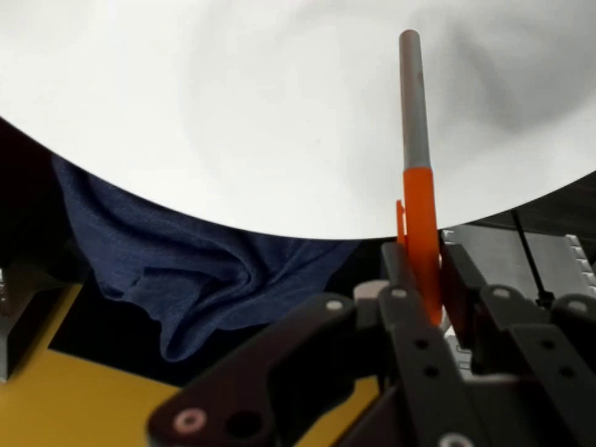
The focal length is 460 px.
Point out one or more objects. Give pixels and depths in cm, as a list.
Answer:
- marker (415, 117): 19.7 cm

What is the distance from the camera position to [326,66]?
314 mm

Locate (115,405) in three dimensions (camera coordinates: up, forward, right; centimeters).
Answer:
(-52.0, 135.2, -51.6)

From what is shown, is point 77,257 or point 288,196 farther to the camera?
point 77,257

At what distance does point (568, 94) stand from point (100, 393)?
1.429m

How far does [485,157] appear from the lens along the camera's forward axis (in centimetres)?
35.2

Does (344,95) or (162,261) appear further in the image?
(162,261)

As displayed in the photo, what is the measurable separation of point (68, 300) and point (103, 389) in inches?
13.52

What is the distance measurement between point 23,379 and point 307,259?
1167mm

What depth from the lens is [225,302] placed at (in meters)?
0.643

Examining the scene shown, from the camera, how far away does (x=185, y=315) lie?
0.628 meters

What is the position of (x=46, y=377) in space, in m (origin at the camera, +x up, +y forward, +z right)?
(-0.445, 1.389, -0.722)

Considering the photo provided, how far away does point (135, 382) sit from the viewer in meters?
1.399

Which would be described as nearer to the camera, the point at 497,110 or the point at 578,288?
the point at 497,110

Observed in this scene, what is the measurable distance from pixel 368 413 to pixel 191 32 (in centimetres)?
28.8

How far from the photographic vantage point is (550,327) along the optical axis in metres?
0.099

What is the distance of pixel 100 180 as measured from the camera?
0.501 metres

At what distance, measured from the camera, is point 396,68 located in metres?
0.309
